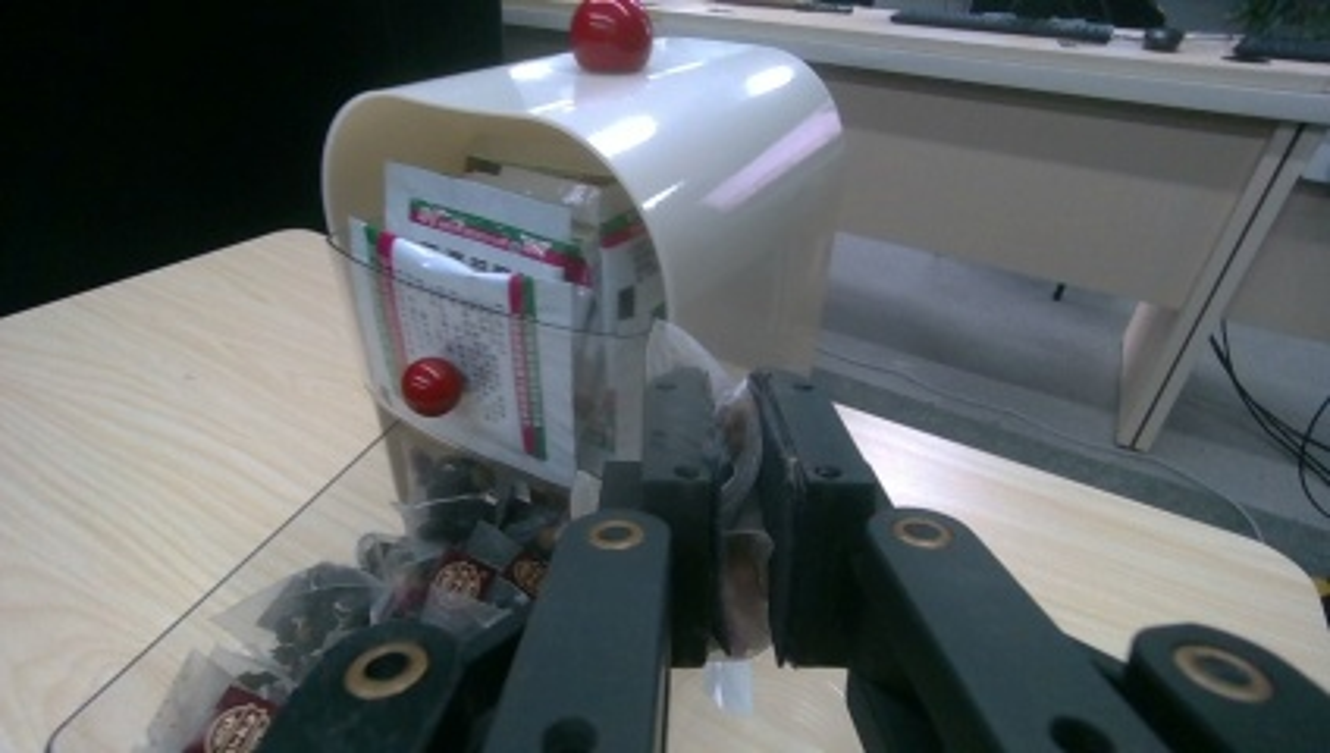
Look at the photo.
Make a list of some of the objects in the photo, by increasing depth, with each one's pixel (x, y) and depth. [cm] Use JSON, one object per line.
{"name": "white printed packet", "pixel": [516, 337], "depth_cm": 18.2}
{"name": "white plastic storage box", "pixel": [726, 155], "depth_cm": 19.8}
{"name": "clear plastic tray", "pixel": [785, 710], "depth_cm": 26.4}
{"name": "wooden office desk", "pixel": [155, 428], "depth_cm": 39.1}
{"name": "black computer keyboard", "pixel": [1253, 45], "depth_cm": 125.4}
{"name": "black computer mouse", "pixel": [1162, 39], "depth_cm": 127.7}
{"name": "wooden office desk", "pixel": [1118, 167], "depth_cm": 129.6}

